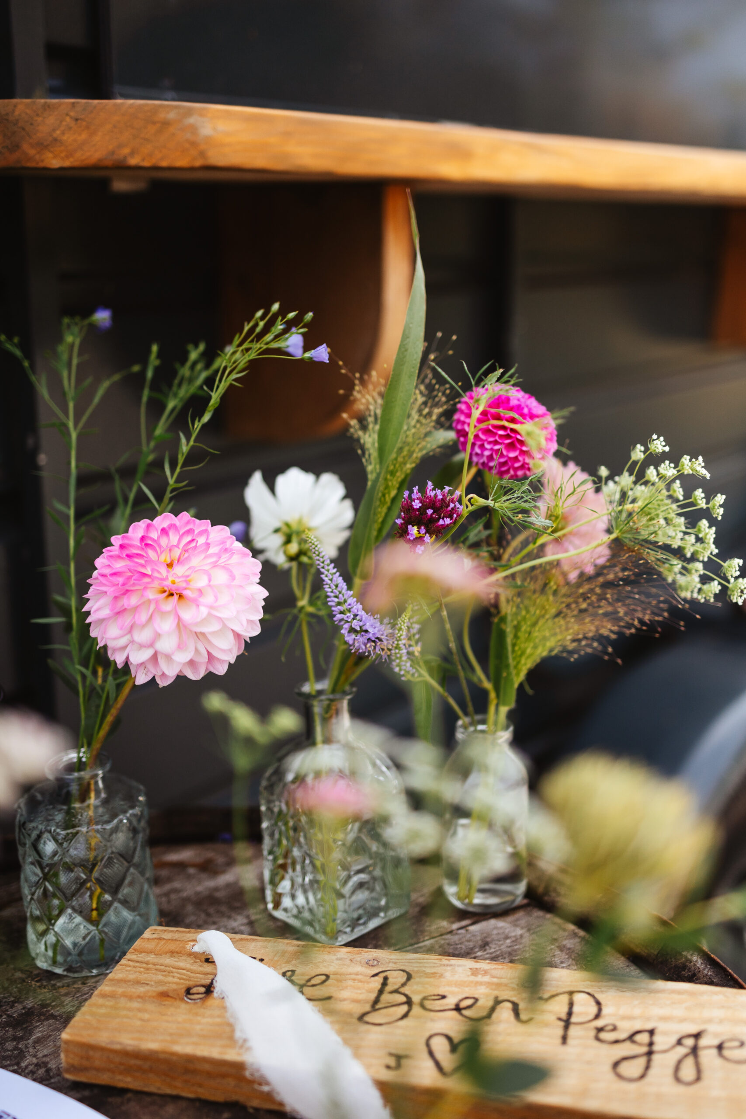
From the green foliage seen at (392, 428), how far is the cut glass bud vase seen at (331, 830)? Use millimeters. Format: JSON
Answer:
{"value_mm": 202}
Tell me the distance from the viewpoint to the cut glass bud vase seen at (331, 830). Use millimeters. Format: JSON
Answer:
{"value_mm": 724}
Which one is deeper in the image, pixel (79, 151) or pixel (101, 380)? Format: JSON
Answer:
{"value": "pixel (101, 380)"}
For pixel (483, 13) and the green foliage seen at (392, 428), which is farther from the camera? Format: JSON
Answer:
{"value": "pixel (483, 13)"}
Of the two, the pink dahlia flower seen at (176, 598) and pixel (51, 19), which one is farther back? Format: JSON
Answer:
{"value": "pixel (51, 19)"}
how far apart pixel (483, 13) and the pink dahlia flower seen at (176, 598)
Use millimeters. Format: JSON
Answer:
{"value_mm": 626}
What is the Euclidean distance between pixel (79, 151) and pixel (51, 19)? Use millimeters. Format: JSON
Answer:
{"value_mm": 161}
